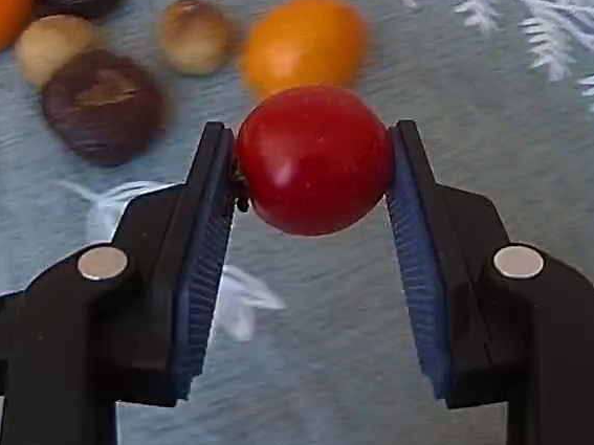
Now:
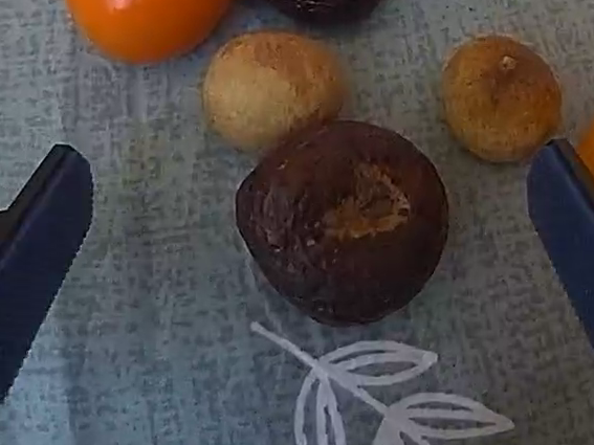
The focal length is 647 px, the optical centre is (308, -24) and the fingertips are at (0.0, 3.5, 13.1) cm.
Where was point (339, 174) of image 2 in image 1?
[88, 74]
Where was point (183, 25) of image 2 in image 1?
[6, 26]
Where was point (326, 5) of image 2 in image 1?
[84, 1]
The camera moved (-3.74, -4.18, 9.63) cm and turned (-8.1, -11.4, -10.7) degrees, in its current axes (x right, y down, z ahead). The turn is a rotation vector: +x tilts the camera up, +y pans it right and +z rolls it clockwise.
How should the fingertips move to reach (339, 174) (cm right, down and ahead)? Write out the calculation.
Same point in image 1: (88, 74)
Lens distortion: small
With the camera's turn undone = (88, 74) rotated by (8.1, 11.4, 10.7) degrees = (220, -49)
Shift in y = -49 - 174 = -223 px
Pixels from centre = -49 - (-24) = -25 px
Depth = (focal length * move down - pixels from centre * move ahead) / shift = (647 * (-4.18) - (-25) * 9.63) / (-223) = (-2704.46 - (-240.75)) / (-223) = -2463.71 / (-223) = 11.0 cm
Right of the camera = (x - centre x) * depth / focal length = (339 - 308) * 11.0 / 647 = 0.5 cm
Down from the camera = (y - centre y) * depth / focal length = (174 - (-24)) * 11.0 / 647 = 3.4 cm
From the fingertips = (right, down, depth) - fingertips = (0.5, 3.4, 11.0) - (0.0, 3.5, 13.1) = (0.5, -0.1, -2.1) cm
Is that point where the fingertips would close? yes
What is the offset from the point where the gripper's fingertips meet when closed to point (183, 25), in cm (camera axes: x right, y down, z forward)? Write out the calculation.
Same point in image 1: (6, 26)
Lens distortion: significant, but it mostly cancels in the depth
With the camera's turn undone = (6, 26) rotated by (8.1, 11.4, 10.7) degrees = (154, -108)
Shift in y = -108 - 25 = -133 px
Pixels from centre = -108 - (-24) = -84 px
Depth = (focal length * move down - pixels from centre * move ahead) / shift = (647 * (-4.18) - (-84) * 9.63) / (-133) = (-2704.46 - (-808.92)) / (-133) = -1895.54 / (-133) = 14.3 cm
Right of the camera = (x - centre x) * depth / focal length = (183 - 308) * 14.3 / 647 = -2.8 cm
Down from the camera = (y - centre y) * depth / focal length = (25 - (-24)) * 14.3 / 647 = 1.1 cm
From the fingertips = (right, down, depth) - fingertips = (-2.8, 1.1, 14.3) - (0.0, 3.5, 13.1) = (-2.8, -2.4, 1.2) cm
Is that point where the fingertips would close? no
